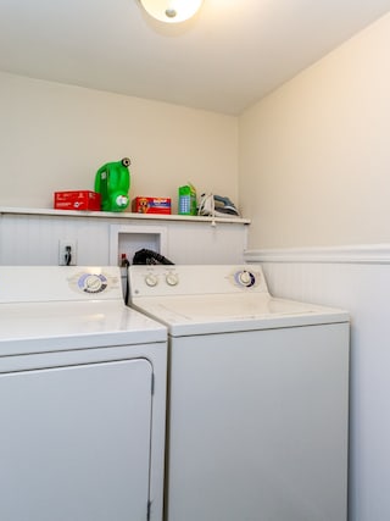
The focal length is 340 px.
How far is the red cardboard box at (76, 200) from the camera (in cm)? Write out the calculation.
Edge pixels: (53, 200), (100, 200)
Real size ≈ 25.0 cm
Size in the image = 100 - 53 = 47 px
Distance = focal length * real size / size in the image = 340 * 25.0 / 47 = 180.9 cm
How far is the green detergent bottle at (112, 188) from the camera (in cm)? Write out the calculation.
Edge pixels: (113, 161), (113, 212)
Real size ≈ 27.0 cm
Size in the image = 212 - 161 = 51 px
Distance = focal length * real size / size in the image = 340 * 27.0 / 51 = 180.0 cm
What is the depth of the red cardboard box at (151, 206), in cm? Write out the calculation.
Edge pixels: (131, 204), (171, 206)
Real size ≈ 23.2 cm
Size in the image = sqrt((171 - 131)^2 + (206 - 204)^2) = 40 px
Distance = focal length * real size / size in the image = 340 * 23.2 / 40 = 197.2 cm
